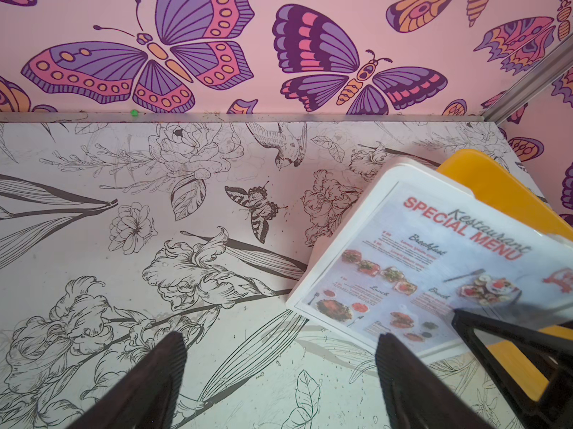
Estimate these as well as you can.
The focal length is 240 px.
How far from the camera would you say the surface at (x=289, y=349) is in inches? Number only. -> 11.4
Compared with the surface at (x=250, y=272), is the surface at (x=466, y=333) closer to the camera? Return a boolean. -> true
What's the camera's distance to the surface at (x=307, y=47) in inches? Number only. -> 14.4
